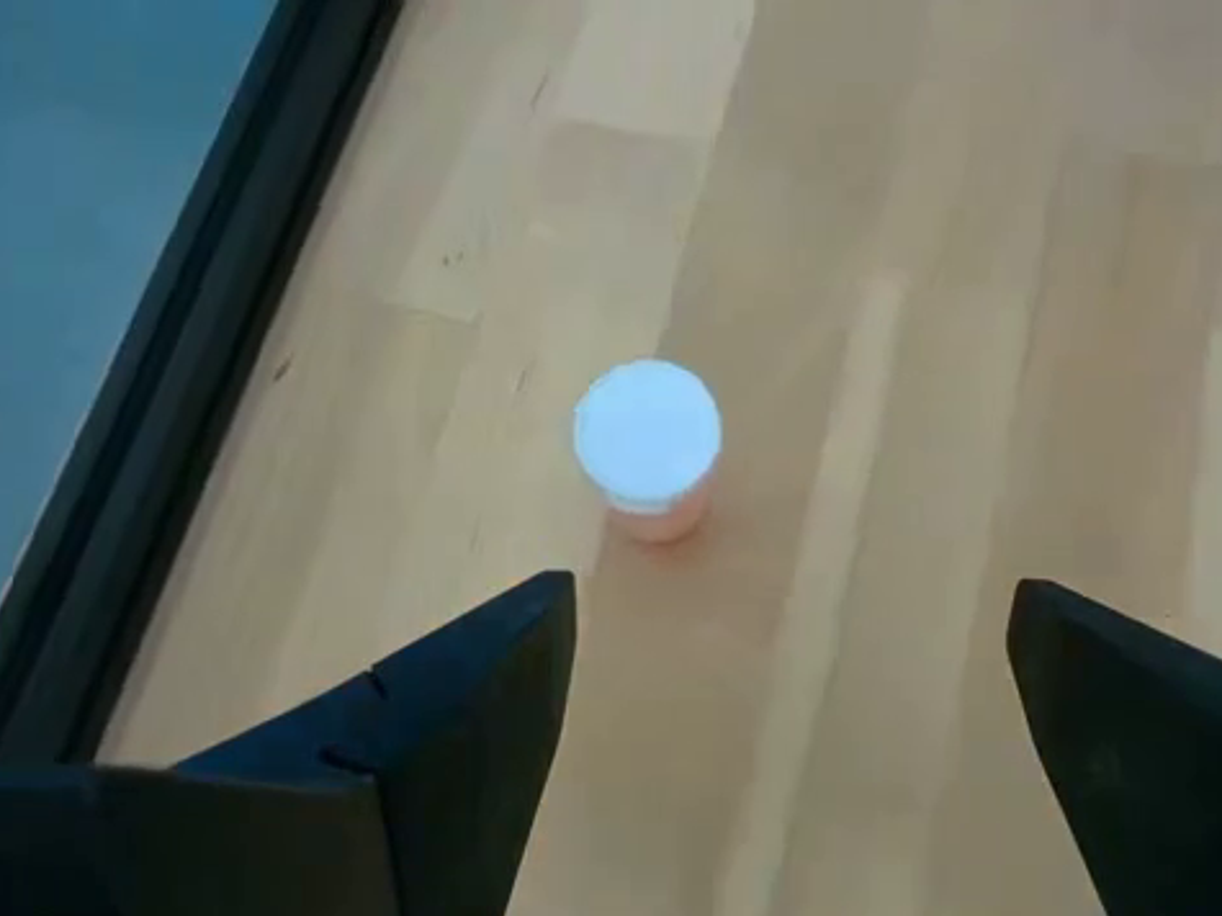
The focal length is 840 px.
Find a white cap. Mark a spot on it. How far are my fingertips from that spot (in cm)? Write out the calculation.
Where the fingertips would meet: pixel (797, 617), depth ~ 11.0 cm
White cap: pixel (647, 410), depth ~ 14.8 cm
Forward = object depth - fingertip depth = 14.8 - 11.0 = 3.8 cm
Right of the fingertips ~ -2.3 cm
Down from the fingertips ~ -3.0 cm
Total distance = sqrt(forward**2 + right**2 + down**2) = sqrt(3.8**2 + (-2.3)**2 + (-3.0)**2) = 5.4 cm
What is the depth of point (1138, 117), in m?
0.24
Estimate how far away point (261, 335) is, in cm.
21.4
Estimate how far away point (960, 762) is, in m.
0.19
